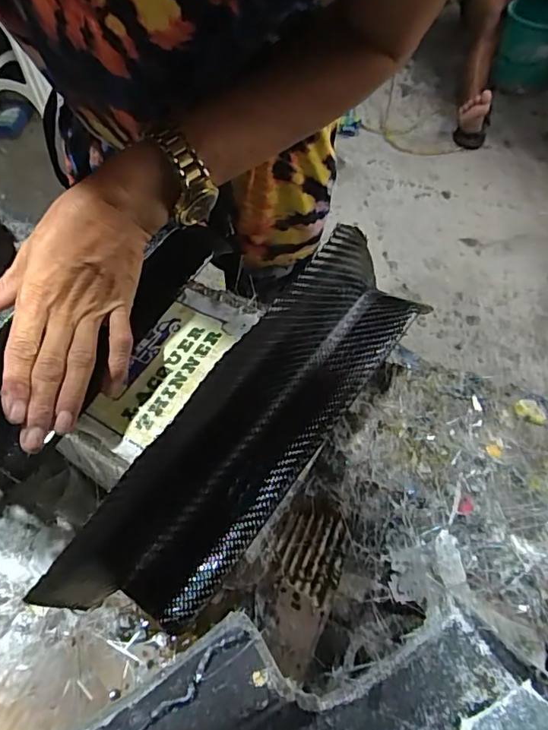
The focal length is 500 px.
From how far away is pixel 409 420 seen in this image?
0.456m

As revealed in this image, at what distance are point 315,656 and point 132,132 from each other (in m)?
0.430

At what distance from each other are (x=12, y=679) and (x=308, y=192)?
1.816ft

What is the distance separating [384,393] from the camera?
444mm

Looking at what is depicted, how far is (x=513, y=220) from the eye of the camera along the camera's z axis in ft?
5.280

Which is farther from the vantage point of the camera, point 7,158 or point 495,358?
point 7,158

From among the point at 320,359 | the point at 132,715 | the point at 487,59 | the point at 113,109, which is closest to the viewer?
the point at 132,715

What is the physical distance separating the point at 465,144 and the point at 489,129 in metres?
0.121

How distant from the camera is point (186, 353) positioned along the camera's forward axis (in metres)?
0.364

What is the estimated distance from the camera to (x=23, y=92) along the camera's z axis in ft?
6.524

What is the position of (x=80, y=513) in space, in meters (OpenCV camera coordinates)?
(-0.162, 0.123, 0.402)

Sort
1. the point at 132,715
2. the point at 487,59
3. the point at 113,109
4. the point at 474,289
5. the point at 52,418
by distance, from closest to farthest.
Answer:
the point at 132,715 < the point at 52,418 < the point at 113,109 < the point at 474,289 < the point at 487,59

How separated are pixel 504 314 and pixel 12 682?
4.635 feet

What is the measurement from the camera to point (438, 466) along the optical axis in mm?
434

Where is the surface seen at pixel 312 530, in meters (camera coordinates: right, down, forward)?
(0.029, 0.134, 0.405)

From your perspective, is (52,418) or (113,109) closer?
(52,418)

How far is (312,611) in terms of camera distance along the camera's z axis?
371 millimetres

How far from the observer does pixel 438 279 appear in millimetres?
1519

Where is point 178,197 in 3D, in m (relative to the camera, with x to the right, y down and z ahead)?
(-0.065, -0.113, 0.331)

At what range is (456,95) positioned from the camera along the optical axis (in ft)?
6.249

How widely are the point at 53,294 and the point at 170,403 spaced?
10.5 centimetres

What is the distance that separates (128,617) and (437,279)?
1.366 meters
